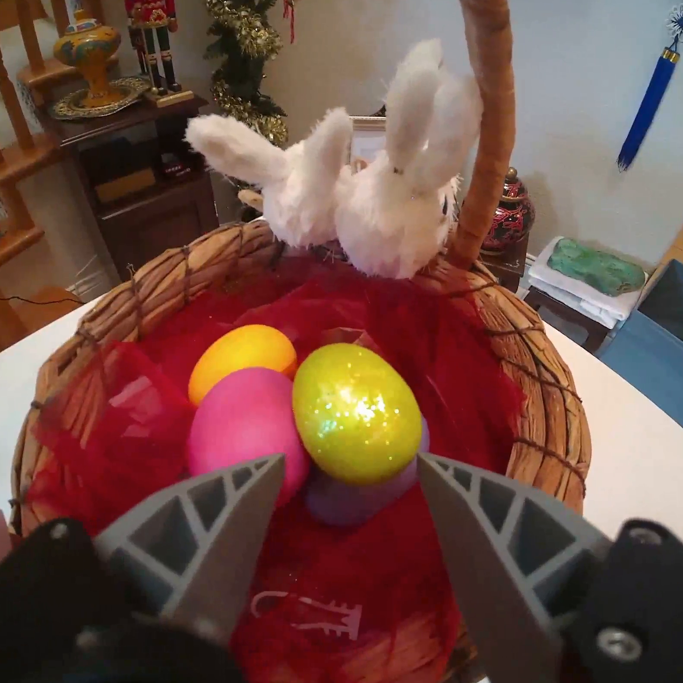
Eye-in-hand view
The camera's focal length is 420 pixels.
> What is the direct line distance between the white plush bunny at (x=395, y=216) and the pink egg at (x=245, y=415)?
11.2 cm
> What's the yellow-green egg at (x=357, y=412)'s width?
3.4 cm
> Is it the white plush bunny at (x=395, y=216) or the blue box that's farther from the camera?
The blue box
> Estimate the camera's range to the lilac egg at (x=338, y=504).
13.3 cm
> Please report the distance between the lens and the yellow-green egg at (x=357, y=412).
11.0 cm
